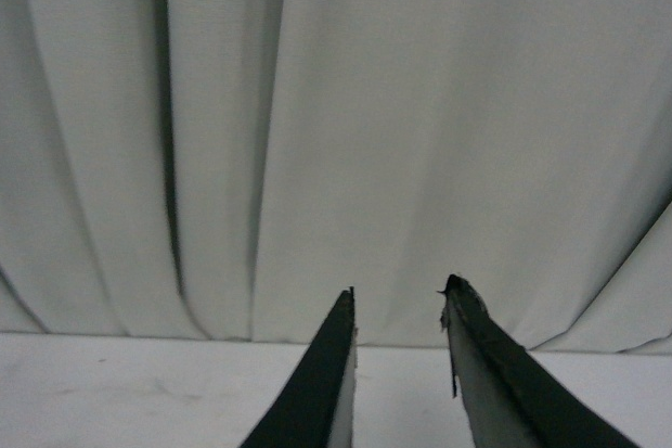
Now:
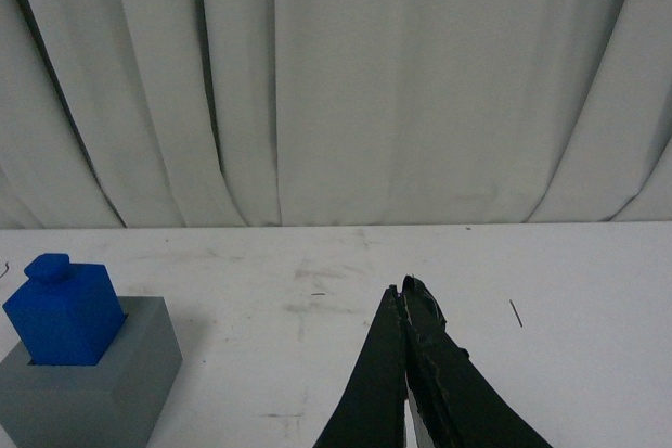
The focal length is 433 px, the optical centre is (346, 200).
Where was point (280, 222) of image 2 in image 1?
[250, 338]
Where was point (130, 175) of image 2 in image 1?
[56, 284]
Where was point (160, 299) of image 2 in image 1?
out of view
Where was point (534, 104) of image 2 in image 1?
[578, 248]
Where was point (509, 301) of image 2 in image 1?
out of view
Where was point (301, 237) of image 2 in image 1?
[276, 363]
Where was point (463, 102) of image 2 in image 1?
[497, 241]
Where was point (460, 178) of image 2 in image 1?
hidden
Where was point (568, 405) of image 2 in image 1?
out of view
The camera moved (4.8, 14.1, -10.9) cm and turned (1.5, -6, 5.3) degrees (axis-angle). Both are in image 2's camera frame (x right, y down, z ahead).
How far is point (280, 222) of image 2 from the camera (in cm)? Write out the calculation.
Same point in image 1: (250, 338)
Lens distortion: small
Without the rotation = (250, 338) rotated by (-1.5, 6, -5.3) degrees = (309, 354)
Parallax in y = 354 − 222 = 132 px
Pixels from centre = 354 − 200 = 154 px
Depth = (focal length × move down − pixels from centre × move ahead) ÷ parallax = (433 × 14.1 − 154 × (-10.9)) ÷ 132 = (6105.3 − (-1678.6)) ÷ 132 = 7783.9 ÷ 132 = 59.0 cm
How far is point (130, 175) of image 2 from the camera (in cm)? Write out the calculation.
Same point in image 1: (56, 284)
Lens distortion: small
Without the rotation = (56, 284) rotated by (-1.5, 6, -5.3) degrees = (125, 313)
Parallax in y = 313 − 175 = 138 px
Pixels from centre = 313 − 200 = 113 px
Depth = (focal length × move down − pixels from centre × move ahead) ÷ parallax = (433 × 14.1 − 113 × (-10.9)) ÷ 138 = (6105.3 − (-1231.7)) ÷ 138 = 7337 ÷ 138 = 53.2 cm
